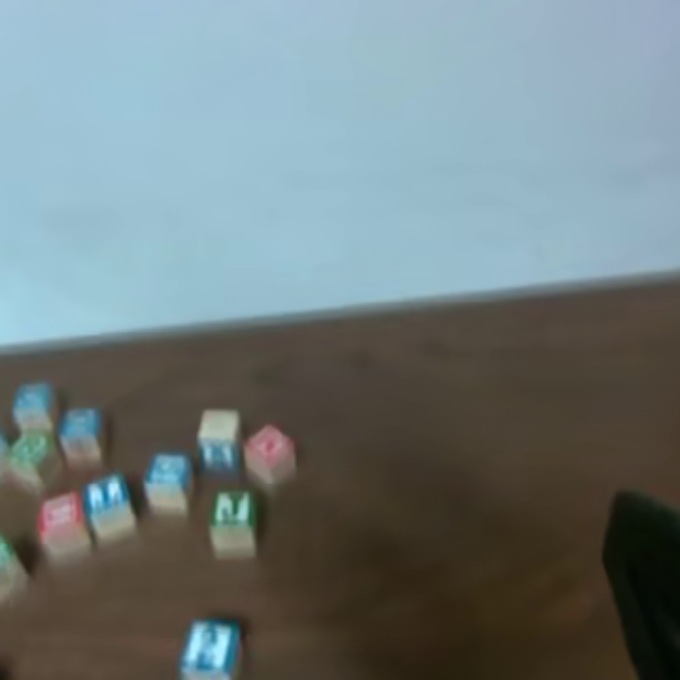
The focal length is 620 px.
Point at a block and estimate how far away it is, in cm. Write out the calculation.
Pixel: (212, 645)
Edges: (184, 649), (240, 649)
Apparent size = 240 - 184 = 56 px
Physical size ≈ 3.4 cm
Depth = focal length · physical size / apparent size = 620 · 3.4 / 56 = 37.6 cm
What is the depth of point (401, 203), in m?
0.594
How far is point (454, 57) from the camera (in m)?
0.516
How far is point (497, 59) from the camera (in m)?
0.520
